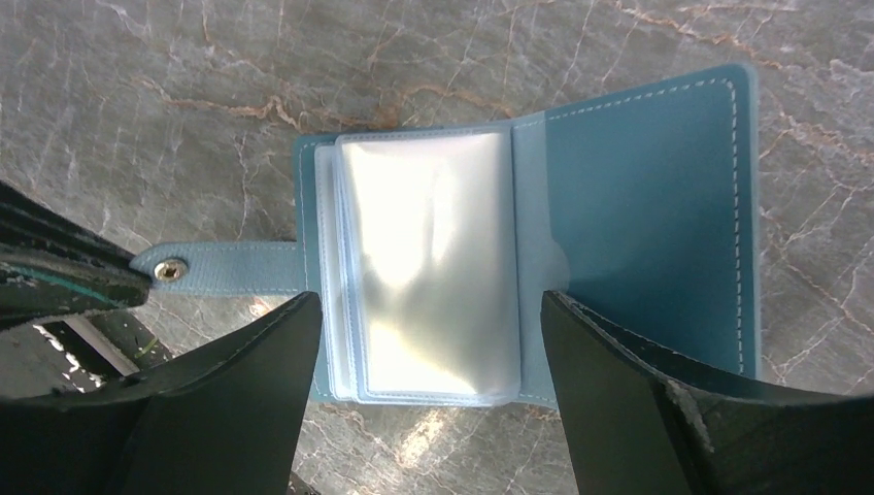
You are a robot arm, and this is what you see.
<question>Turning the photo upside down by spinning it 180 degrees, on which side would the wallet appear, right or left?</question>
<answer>left</answer>
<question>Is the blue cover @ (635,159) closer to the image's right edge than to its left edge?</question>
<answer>yes</answer>
